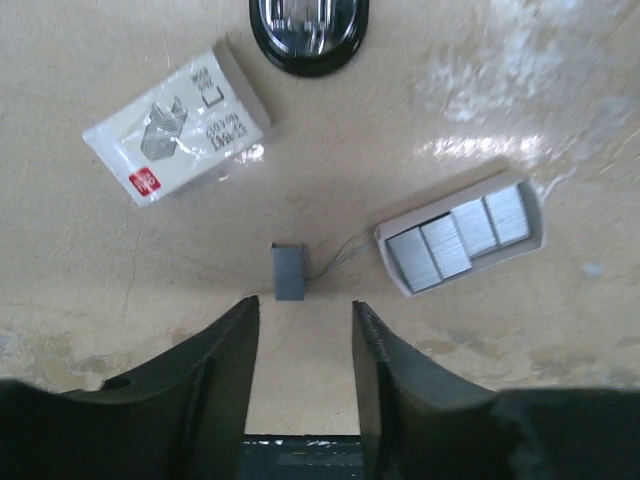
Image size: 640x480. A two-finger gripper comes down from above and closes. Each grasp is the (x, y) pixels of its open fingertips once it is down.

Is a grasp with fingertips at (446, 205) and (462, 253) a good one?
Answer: No

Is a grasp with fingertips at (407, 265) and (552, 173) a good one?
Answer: No

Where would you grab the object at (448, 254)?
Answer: [[432, 172], [474, 280]]

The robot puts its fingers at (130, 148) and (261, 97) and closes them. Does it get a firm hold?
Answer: No

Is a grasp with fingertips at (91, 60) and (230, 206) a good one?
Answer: Yes

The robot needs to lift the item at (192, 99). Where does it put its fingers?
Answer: [[136, 55], [229, 190]]

